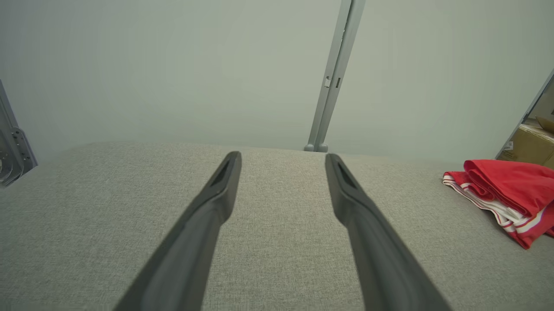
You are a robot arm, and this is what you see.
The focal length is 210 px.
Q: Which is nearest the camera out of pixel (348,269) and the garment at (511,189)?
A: pixel (348,269)
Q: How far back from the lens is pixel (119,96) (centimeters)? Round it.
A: 55 cm
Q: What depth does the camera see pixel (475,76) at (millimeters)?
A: 725 mm
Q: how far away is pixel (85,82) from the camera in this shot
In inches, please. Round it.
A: 20 in
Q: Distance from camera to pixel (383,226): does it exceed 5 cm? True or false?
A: true
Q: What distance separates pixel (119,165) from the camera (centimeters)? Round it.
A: 32 cm
